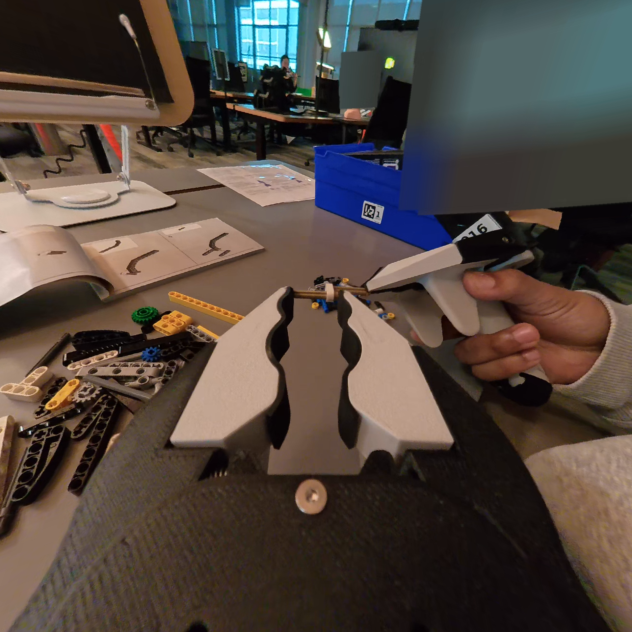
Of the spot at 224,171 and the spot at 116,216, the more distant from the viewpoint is the spot at 224,171.
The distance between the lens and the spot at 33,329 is 0.23 m.
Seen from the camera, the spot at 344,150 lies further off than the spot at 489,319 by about 0.35 m.
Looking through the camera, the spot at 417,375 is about 0.08 m away.
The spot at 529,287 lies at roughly 0.18 m from the camera.
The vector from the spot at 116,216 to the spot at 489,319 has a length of 0.50 m.
